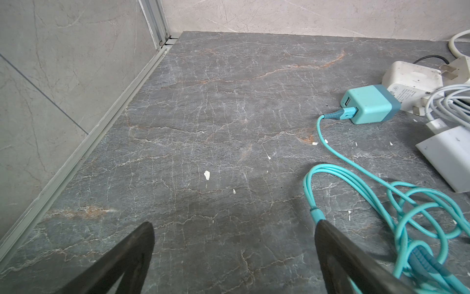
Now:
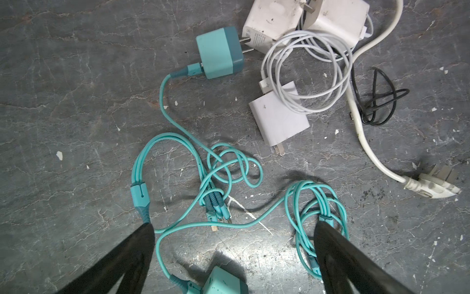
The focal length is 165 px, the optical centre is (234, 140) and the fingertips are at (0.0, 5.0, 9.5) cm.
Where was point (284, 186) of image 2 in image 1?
out of view
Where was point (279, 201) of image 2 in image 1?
out of view
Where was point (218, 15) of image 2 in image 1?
[348, 85]
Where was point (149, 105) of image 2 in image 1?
[298, 140]
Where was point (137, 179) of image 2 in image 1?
[315, 204]
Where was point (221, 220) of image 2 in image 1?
out of view
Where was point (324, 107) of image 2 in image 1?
out of view
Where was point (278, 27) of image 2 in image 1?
[428, 84]
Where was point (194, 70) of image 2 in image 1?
[349, 113]
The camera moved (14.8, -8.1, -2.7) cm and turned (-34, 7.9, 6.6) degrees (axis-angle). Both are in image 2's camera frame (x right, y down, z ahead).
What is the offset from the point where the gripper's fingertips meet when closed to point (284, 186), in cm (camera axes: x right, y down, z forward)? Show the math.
Same point in image 1: out of view, so can't triangulate
Estimated depth ≈ 20.3 cm
Right of the camera ≈ 6.1 cm
Down from the camera ≈ 5.3 cm
Offset = (right, down, depth) - fingertips = (6.1, 5.3, 20.3) - (0.0, 5.0, 9.5) = (6.1, 0.3, 10.8) cm
Between the fingers? no
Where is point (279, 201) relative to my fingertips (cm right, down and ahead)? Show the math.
Same point in image 1: out of view, so can't triangulate
Estimated depth ≈ 19.4 cm
Right of the camera ≈ 5.3 cm
Down from the camera ≈ 6.7 cm
Offset = (right, down, depth) - fingertips = (5.3, 6.7, 19.4) - (0.0, 5.0, 9.5) = (5.3, 1.7, 9.9) cm
Between the fingers? no
